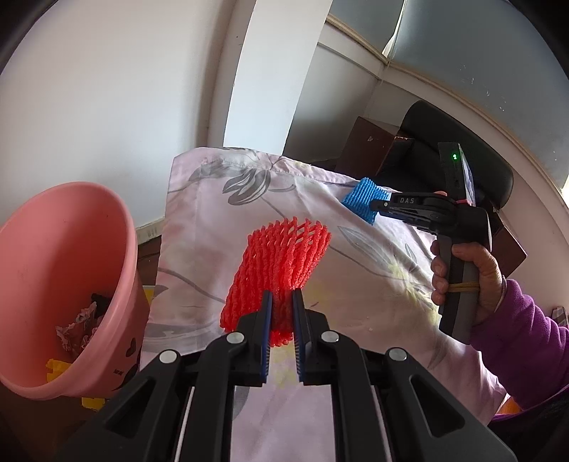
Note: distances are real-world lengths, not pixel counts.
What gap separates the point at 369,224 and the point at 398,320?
14.6 centimetres

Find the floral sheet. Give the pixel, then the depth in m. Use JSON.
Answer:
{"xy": [199, 220], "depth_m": 0.212}

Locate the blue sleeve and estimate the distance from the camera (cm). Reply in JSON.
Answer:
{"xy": [365, 199], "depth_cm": 32.4}

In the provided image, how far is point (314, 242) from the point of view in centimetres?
15.3

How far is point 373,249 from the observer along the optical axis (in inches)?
10.53

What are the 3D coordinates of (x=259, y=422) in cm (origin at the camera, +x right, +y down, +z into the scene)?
(-1.6, 12.0, 10.8)

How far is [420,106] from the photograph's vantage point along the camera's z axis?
0.955m

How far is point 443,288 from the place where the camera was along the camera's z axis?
0.184 m

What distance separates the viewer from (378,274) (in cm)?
24.0

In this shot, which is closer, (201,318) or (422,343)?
(201,318)

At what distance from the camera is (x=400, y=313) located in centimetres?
20.7

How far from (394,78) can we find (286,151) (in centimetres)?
98.4

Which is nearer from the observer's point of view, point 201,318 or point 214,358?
point 214,358

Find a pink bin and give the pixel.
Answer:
(60, 284)

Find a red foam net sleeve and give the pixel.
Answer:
(281, 259)

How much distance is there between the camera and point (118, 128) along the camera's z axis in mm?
410

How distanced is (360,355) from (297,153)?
1.363 meters

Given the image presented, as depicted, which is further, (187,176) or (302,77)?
(302,77)

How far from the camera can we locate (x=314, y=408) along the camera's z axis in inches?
4.83

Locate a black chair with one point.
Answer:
[474,140]

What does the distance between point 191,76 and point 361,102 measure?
1.307 m

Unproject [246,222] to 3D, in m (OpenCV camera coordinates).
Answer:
(-0.041, -0.020, 0.238)
